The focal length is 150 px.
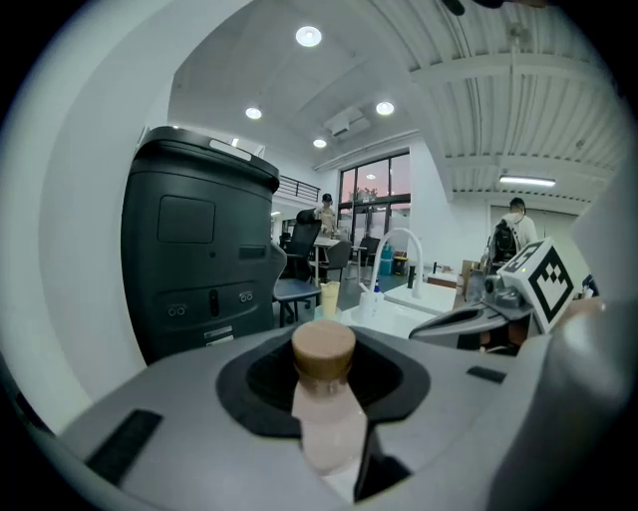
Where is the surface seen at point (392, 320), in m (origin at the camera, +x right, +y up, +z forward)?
(0.311, -0.290, 0.586)

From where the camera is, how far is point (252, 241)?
496 mm

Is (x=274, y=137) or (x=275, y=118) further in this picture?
(x=274, y=137)

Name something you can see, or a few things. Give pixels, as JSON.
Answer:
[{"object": "pale pink bottle", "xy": [326, 413]}]

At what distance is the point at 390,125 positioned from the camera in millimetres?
3736

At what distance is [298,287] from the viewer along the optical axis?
1.022 m

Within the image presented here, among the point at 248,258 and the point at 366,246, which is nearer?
the point at 248,258

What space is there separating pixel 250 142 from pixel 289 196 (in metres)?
2.449

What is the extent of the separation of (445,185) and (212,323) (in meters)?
4.238

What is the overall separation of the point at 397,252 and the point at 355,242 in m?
1.734

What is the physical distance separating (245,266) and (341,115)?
211.10 inches

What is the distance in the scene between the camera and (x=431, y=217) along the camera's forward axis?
3642 millimetres

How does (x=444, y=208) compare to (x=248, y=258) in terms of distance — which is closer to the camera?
(x=248, y=258)

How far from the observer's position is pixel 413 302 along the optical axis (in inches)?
29.00

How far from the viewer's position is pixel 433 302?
2.402 feet

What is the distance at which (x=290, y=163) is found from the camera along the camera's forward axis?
546.8 centimetres

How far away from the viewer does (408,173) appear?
4.264 meters

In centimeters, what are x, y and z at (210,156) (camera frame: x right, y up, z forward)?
(-29.4, 26.3, 30.8)
